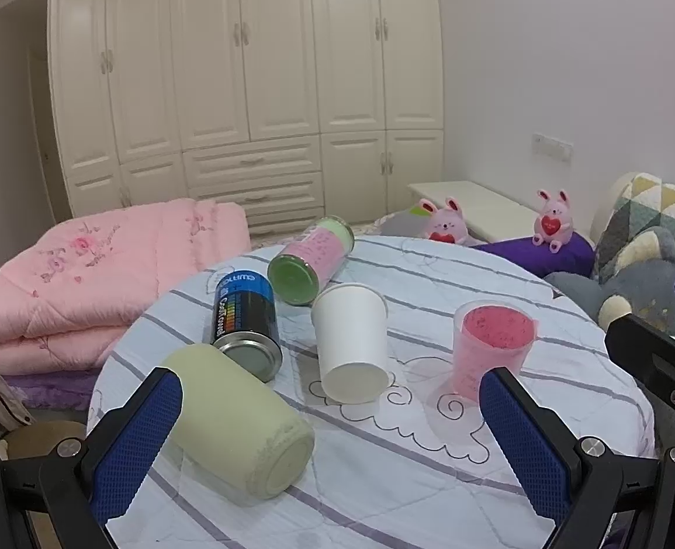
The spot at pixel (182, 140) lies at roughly 5.8 feet from the camera.
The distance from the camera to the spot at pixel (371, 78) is 6.0 feet.
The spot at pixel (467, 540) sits 0.5 feet from the camera.
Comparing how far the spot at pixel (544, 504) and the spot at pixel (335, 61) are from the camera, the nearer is the spot at pixel (544, 504).
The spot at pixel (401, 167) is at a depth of 6.9 feet.
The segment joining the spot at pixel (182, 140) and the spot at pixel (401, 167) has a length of 4.2 feet.
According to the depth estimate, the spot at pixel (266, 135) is 6.1 feet from the camera.
